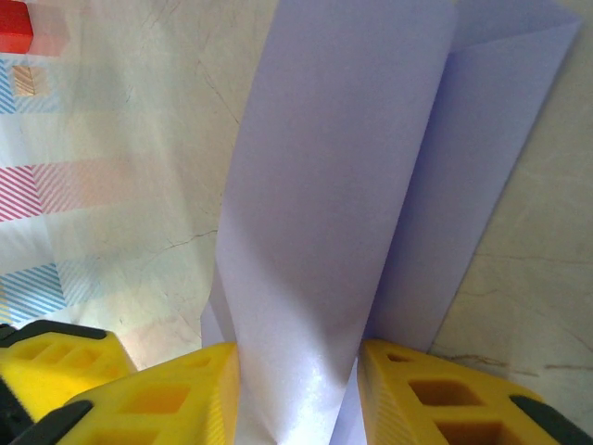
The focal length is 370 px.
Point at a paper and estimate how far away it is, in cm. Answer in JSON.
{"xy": [348, 74], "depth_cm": 6.9}
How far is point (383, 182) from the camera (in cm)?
7.1
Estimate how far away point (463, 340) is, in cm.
7.4
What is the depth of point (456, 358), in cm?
7.7
